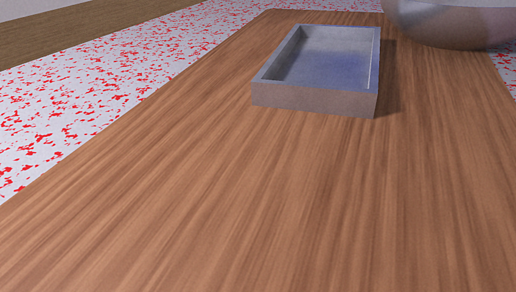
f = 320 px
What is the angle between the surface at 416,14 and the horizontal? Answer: 72°
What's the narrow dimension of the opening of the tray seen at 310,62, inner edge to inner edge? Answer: 9.2cm
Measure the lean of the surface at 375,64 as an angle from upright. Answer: 90°
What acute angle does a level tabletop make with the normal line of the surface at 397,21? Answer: 38°
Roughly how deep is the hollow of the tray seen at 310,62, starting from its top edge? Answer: 1.7cm
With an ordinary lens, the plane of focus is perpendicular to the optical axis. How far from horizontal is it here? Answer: 54°
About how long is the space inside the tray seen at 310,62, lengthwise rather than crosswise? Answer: 17.3cm
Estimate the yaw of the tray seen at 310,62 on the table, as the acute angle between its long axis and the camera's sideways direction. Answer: 72°
